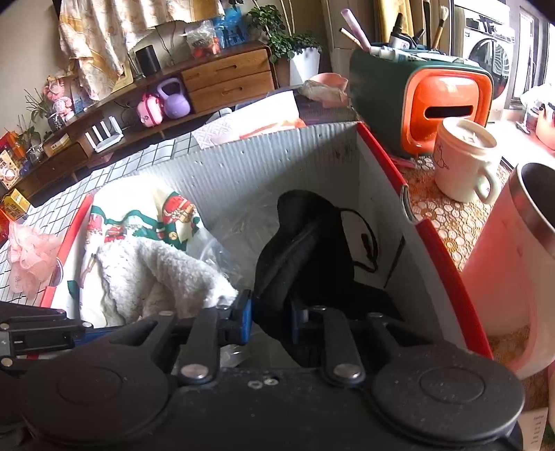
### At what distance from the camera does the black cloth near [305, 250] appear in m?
0.152

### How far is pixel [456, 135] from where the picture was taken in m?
0.206

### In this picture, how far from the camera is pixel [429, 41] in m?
0.246

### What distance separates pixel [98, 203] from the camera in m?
0.176

